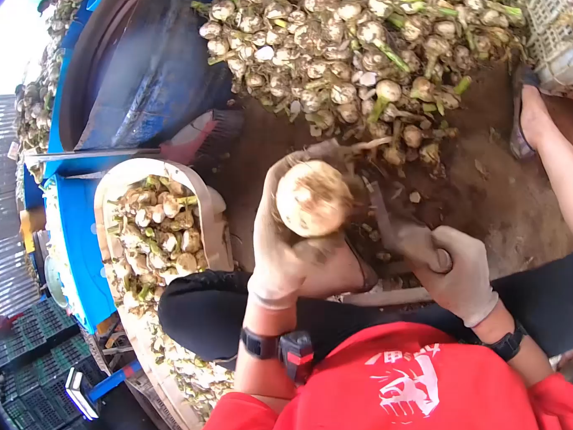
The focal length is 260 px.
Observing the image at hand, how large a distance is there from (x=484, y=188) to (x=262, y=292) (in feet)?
1.85

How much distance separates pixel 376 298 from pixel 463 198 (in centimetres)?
32.8

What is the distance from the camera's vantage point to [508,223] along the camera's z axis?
46.3cm

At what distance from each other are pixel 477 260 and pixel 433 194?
15.03 inches

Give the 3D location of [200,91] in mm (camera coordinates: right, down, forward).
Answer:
(-244, -322, 601)

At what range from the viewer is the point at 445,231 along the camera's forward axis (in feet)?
0.82

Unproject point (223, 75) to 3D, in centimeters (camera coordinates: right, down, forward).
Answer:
(-19.3, -38.3, 63.0)

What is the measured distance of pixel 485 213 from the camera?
1.605 ft

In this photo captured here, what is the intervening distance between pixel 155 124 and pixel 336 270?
57.2cm

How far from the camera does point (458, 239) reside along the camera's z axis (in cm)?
23.2

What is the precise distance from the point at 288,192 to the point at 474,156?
1.736 feet

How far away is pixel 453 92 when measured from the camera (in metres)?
0.43

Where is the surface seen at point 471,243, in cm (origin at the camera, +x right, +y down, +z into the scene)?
(19.4, 3.1, 22.0)

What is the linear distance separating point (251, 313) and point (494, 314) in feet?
0.93

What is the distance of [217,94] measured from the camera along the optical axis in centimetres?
66.9

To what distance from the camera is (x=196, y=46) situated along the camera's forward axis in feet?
1.61

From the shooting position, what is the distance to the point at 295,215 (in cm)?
20.8

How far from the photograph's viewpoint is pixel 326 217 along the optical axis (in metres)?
0.20
